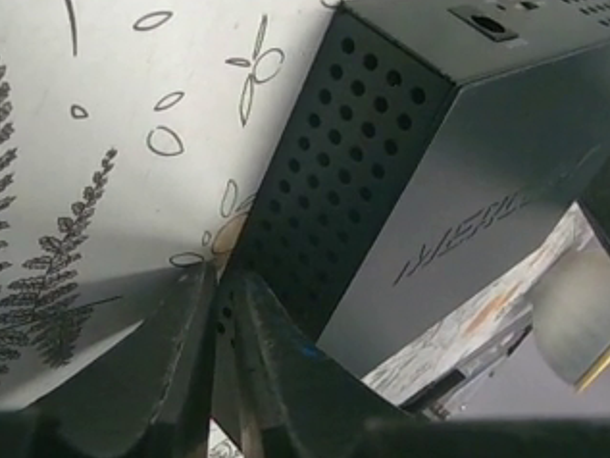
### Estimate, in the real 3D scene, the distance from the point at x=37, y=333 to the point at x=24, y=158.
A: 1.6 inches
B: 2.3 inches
A

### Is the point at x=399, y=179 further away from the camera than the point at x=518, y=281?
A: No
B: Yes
A

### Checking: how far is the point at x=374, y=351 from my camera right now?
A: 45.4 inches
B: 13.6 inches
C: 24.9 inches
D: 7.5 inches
D

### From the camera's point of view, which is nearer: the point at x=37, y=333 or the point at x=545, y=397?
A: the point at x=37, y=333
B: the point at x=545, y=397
A

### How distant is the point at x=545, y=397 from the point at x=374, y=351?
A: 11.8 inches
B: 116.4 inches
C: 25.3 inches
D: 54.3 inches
C

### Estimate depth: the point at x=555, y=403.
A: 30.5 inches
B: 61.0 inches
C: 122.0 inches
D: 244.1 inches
A

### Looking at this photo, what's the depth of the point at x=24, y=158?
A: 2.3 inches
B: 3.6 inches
B

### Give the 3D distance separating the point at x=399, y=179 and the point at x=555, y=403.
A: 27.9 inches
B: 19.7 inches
A

